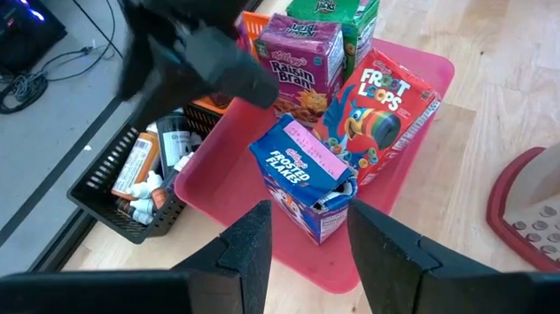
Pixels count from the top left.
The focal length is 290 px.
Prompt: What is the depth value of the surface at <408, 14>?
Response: approximately 41.3 cm

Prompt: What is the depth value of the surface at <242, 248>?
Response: approximately 6.8 cm

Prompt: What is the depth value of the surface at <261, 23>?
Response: approximately 37.2 cm

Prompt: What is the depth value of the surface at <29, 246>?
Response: approximately 125.0 cm

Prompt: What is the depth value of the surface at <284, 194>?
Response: approximately 22.6 cm

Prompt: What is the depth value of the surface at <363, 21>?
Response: approximately 26.0 cm

